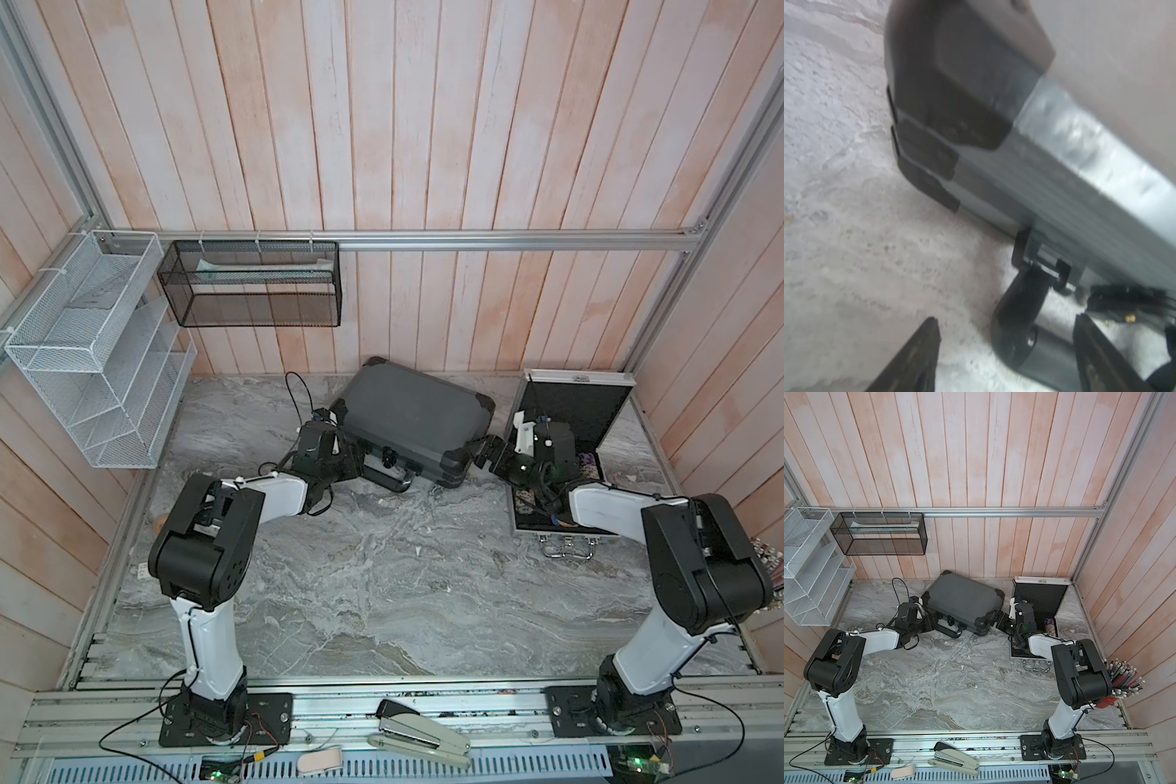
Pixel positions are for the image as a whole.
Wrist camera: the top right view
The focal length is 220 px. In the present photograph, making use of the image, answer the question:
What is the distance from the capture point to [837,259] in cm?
12.0

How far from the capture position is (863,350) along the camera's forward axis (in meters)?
0.111

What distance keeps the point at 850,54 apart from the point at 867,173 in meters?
0.081

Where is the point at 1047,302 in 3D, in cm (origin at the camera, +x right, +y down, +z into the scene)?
(4.7, 6.9, 14.4)

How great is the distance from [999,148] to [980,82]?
18 mm

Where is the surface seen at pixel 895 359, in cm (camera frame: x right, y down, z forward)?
(-2.5, 4.7, 7.0)

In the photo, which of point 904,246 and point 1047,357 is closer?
point 1047,357

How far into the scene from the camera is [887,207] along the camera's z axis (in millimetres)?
135

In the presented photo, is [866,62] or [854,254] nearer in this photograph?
[854,254]

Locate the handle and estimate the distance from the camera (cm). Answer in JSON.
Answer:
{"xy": [1018, 305], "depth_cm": 11.0}

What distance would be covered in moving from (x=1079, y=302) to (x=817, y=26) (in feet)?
0.815

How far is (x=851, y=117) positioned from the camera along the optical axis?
0.479 ft

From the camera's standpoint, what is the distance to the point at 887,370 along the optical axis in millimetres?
66

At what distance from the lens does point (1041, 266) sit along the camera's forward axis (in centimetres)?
11.2

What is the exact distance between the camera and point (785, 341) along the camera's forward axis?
105 mm

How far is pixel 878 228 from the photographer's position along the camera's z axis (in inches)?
5.11

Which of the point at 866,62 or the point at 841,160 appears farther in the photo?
the point at 866,62

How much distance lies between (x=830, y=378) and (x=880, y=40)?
19.2cm
